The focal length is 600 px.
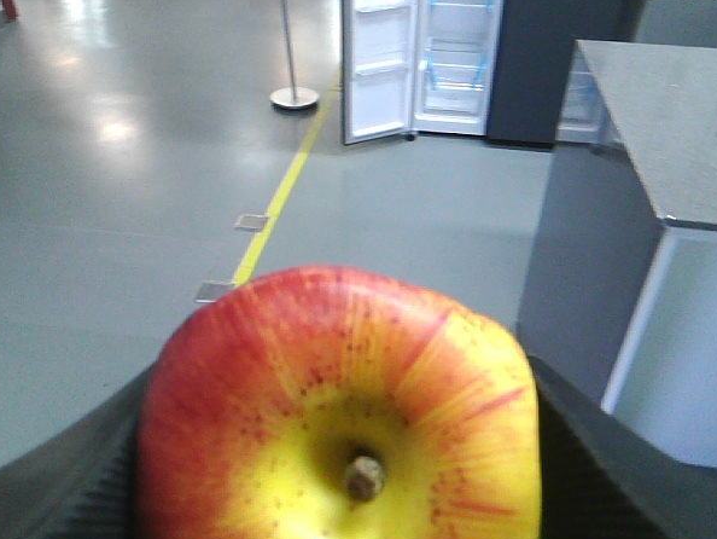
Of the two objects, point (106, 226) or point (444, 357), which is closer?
point (444, 357)

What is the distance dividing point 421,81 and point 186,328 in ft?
9.84

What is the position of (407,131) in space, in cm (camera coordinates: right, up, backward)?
(24.9, 71.0, -303.1)

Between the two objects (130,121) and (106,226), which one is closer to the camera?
(106,226)

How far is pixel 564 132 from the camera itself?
4.811 ft

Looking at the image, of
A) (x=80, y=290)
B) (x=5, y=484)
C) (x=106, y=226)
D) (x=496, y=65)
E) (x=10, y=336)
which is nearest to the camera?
(x=5, y=484)

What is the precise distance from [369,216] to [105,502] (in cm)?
242.5

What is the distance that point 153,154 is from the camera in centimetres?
293.1

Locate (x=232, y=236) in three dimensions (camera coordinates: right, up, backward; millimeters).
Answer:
(-504, 133, -2369)

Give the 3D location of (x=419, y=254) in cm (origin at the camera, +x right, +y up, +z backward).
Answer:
(23.3, 5.8, -228.8)

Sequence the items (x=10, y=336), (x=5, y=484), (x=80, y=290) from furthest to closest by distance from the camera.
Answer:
(x=80, y=290), (x=10, y=336), (x=5, y=484)

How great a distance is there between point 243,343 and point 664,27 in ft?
9.81

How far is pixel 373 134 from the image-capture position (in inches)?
115.78

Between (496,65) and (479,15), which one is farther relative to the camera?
(479,15)

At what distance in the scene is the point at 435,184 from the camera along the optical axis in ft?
8.88

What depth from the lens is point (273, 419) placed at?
0.284ft

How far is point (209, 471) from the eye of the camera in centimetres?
8.5

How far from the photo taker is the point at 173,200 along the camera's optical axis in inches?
101.68

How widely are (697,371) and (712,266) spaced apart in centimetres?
28.2

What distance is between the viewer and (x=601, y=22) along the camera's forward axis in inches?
101.75

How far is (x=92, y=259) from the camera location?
224.5cm

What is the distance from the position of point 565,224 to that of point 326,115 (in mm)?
2165

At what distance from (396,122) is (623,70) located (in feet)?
5.80
